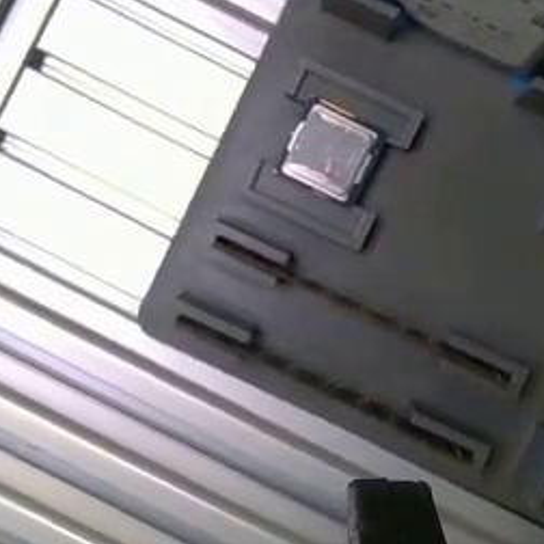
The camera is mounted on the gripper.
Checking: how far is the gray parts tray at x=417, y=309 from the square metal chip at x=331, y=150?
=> It comes to 3.1 inches.
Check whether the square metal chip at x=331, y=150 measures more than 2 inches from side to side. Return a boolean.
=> false
